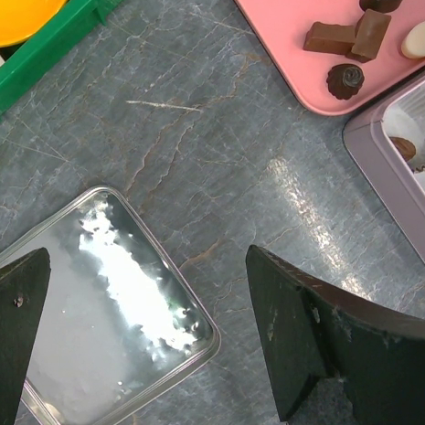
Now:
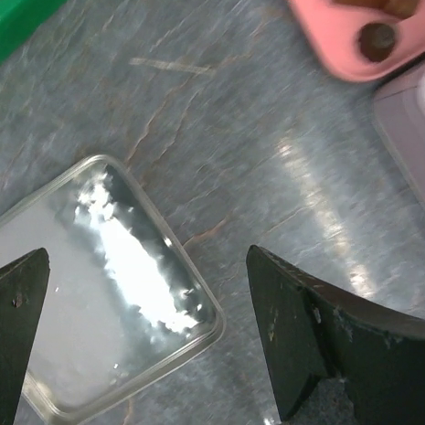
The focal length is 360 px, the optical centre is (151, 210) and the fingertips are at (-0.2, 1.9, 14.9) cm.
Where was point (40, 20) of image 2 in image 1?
[46, 69]
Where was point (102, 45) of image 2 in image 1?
[102, 89]
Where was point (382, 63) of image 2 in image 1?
[350, 100]
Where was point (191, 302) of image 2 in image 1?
[189, 320]
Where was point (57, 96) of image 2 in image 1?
[61, 134]
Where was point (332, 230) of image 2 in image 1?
[317, 249]
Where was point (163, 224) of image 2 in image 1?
[160, 248]
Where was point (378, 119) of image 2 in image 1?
[350, 148]
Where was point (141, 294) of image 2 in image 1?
[142, 314]
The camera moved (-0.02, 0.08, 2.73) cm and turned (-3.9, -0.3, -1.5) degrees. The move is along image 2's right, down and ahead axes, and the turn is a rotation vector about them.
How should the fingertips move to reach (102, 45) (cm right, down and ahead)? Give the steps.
In image 1: (102, 89)
Lens distortion: small
Corrected for the turn = (102, 89) rotated by (3.9, 0.3, 1.5) degrees = (106, 60)
Shift in y = 60 − 45 = 15 px
Pixels from centre = 60 − 210 = -150 px
Depth = (focal length × move down − pixels from centre × move ahead) / shift = (360 × 0.08 − (-150) × 2.73) / 15 = (28.8 − (-409.5)) / 15 = 438.3 / 15 = 29.2 cm
Right of the camera ≈ -4.0 cm
Down from the camera ≈ -13.6 cm
Offset = (right, down, depth) − fingertips = (-4.0, -13.6, 29.2) − (-0.2, 1.9, 14.9) = (-3.8, -15.5, 14.3) cm
Between the fingers? no
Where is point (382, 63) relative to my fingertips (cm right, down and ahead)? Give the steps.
In image 1: (350, 100)
Lens distortion: small
Corrected for the turn = (350, 100) rotated by (3.9, 0.3, 1.5) degrees = (360, 78)
Shift in x = 360 − 382 = -22 px
Pixels from centre = 360 − 151 = 209 px
Depth = (focal length × move right − pixels from centre × move ahead) / shift = (360 × (-0.02) − 209 × 2.73) / (-22) = (-7.2 − 570.57) / (-22) = -577.77 / (-22) = 26.3 cm
Right of the camera ≈ 17.2 cm
Down from the camera ≈ -10.9 cm
Offset = (right, down, depth) − fingertips = (17.2, -10.9, 26.3) − (-0.2, 1.9, 14.9) = (17.4, -12.8, 11.4) cm
Between the fingers? no
